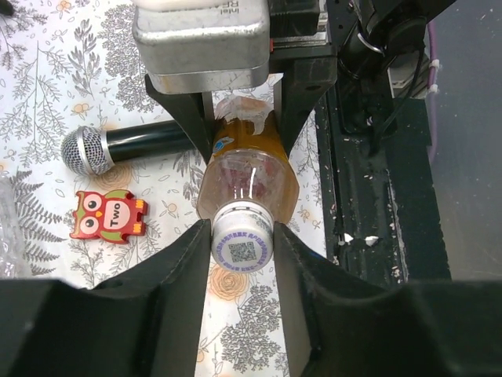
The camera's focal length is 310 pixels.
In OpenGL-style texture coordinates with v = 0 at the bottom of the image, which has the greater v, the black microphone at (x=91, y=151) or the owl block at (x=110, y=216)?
the black microphone
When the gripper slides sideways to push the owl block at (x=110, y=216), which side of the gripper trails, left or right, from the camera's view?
right
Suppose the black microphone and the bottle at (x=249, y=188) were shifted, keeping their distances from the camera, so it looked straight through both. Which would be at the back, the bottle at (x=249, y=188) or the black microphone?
the black microphone
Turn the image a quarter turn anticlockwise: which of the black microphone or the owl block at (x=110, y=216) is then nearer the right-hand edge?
the owl block
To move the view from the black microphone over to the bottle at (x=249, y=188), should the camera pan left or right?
right
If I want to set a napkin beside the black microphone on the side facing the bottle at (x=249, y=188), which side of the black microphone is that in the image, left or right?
right
